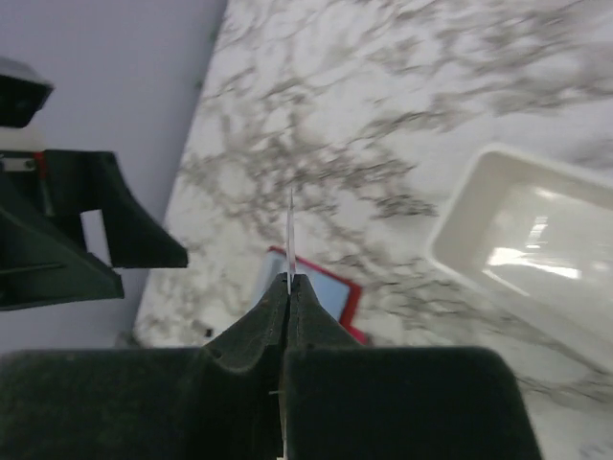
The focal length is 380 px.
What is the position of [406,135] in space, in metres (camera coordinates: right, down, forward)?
(0.102, -0.102, 0.394)

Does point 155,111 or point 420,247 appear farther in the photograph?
point 155,111

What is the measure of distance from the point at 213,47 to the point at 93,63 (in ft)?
0.778

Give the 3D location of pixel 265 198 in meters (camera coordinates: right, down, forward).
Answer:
(-0.063, -0.049, 0.540)

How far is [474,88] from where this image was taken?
350mm

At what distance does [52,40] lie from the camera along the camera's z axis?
1.999ft

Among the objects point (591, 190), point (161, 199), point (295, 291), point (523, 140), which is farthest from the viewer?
point (161, 199)

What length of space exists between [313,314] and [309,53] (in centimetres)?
51.8

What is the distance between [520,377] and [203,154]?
606 mm

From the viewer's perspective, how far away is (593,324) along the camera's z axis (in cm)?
25.7

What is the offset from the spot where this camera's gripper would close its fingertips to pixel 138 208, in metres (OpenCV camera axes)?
(-0.139, -0.040, 0.168)

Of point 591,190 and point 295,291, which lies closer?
point 295,291

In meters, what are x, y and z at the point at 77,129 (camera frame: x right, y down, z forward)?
(-0.415, -0.183, 0.663)

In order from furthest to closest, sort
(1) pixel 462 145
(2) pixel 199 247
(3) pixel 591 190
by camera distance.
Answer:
(2) pixel 199 247, (1) pixel 462 145, (3) pixel 591 190

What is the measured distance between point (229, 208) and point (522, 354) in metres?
0.452

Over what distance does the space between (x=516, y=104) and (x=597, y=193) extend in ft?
0.336

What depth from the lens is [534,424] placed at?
10.56 inches

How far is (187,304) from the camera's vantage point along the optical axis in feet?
2.091

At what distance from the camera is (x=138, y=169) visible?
0.745 m

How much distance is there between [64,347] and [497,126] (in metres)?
0.833

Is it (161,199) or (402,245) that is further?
(161,199)

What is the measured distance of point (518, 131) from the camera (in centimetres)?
31.5

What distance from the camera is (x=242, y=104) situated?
636 millimetres

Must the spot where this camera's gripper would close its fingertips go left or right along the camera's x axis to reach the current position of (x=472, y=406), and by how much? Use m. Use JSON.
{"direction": "right", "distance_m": 0.019}

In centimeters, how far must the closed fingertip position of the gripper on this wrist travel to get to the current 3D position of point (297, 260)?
32.1

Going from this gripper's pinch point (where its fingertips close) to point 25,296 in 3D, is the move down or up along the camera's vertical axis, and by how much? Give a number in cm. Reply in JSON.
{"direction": "down", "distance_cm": 2.2}

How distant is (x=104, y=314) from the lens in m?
0.770
